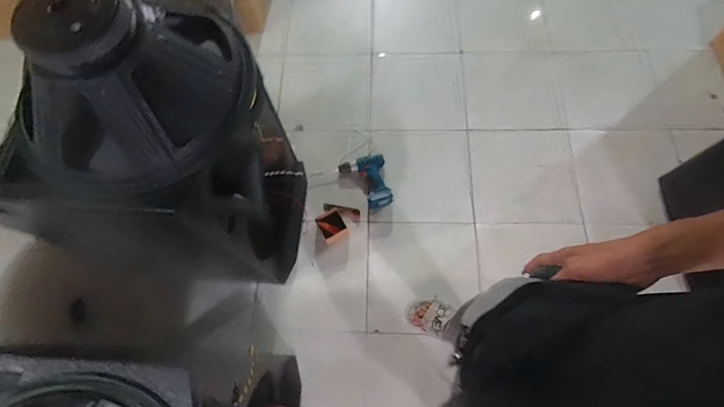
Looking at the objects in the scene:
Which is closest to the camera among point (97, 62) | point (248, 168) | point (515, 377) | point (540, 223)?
point (515, 377)

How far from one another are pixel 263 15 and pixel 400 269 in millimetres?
1233

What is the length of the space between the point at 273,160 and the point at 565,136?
1.170 m

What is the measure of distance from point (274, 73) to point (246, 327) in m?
1.112

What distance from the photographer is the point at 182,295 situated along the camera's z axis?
1295mm

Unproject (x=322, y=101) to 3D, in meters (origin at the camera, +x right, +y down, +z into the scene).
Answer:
(-0.166, -0.425, 1.590)

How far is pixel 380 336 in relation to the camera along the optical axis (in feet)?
4.292

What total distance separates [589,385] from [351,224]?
43.10 inches

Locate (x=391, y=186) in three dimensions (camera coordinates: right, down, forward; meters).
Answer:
(0.110, -0.065, 1.448)

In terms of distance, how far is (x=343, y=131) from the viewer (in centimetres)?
157.4

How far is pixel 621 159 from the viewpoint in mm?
1570

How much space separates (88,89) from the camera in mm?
577

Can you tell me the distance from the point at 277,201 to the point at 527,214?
93.1 centimetres

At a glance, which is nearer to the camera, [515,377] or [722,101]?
[515,377]

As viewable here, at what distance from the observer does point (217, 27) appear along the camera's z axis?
72.8cm

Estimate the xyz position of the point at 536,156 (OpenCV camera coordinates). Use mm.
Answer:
(713, -191, 1569)

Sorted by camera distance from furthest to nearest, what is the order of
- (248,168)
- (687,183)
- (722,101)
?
(722,101) → (687,183) → (248,168)

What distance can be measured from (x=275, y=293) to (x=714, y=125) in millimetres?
1867

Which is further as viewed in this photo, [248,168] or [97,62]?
[248,168]

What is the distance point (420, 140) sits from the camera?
1498 mm

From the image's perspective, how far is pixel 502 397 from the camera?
388 millimetres

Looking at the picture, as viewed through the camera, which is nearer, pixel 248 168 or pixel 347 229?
pixel 248 168

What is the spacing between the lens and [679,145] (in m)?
1.561
